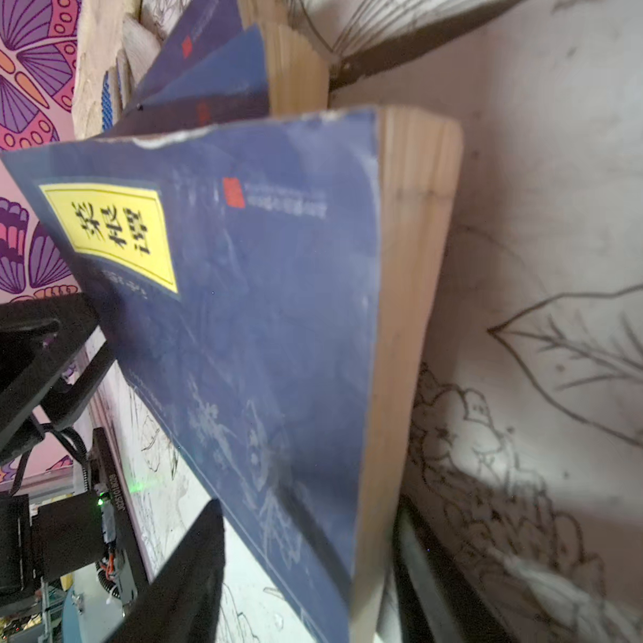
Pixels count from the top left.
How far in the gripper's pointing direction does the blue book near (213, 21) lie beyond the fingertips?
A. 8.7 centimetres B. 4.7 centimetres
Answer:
A
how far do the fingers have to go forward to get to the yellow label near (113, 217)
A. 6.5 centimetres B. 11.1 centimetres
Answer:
A
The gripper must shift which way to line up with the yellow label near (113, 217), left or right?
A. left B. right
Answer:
A
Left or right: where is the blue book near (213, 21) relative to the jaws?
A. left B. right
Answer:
A
